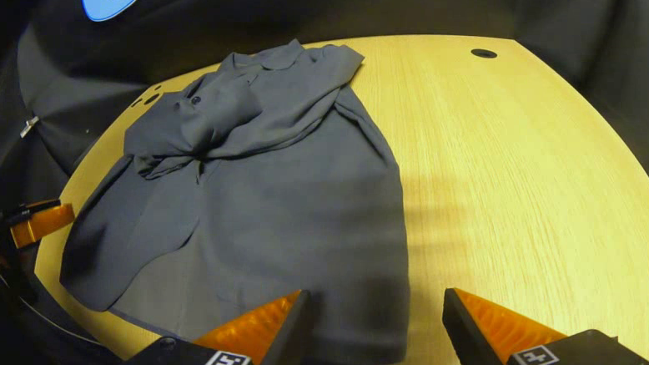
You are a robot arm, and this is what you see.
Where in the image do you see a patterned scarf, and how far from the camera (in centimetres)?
not in the image
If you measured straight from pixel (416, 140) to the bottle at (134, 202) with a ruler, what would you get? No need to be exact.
not in frame
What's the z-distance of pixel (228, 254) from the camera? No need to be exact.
23 cm
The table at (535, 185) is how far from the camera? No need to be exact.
19 cm
